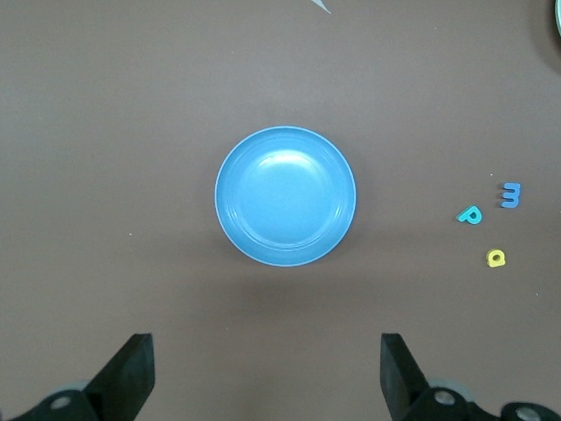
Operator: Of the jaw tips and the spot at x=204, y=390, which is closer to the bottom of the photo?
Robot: the spot at x=204, y=390
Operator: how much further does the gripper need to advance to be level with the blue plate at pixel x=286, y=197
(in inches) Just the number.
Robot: 16
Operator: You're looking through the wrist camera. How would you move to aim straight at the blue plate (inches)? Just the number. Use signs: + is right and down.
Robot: 0, -1
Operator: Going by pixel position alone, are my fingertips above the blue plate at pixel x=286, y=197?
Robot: no
